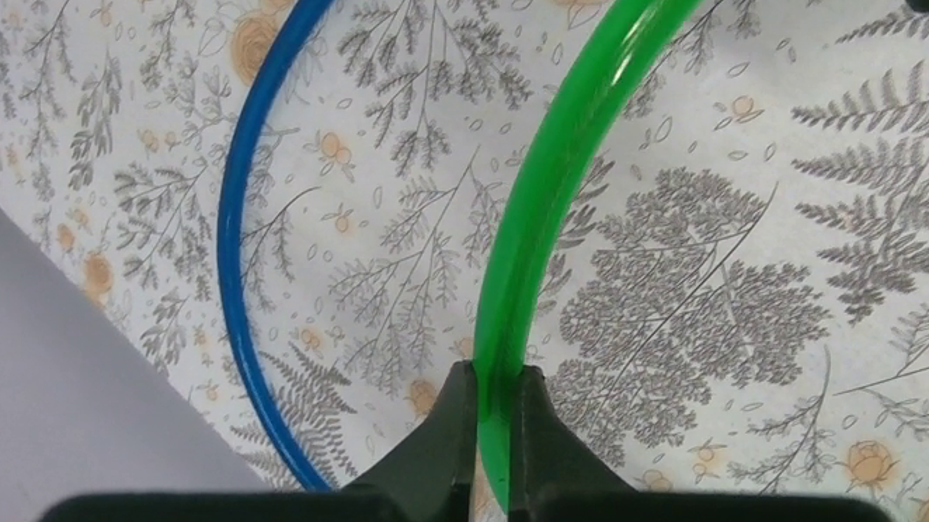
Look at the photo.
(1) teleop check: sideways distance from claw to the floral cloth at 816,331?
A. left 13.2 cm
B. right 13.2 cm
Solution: B.
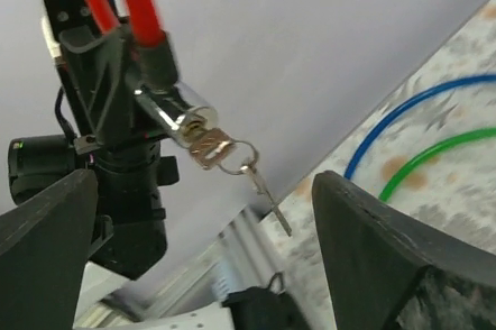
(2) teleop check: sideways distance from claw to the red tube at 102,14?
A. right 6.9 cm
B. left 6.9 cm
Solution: B.
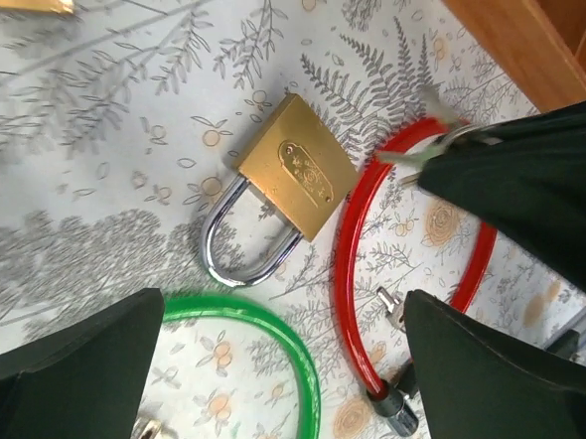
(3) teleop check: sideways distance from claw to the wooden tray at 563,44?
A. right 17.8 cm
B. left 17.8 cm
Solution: A.
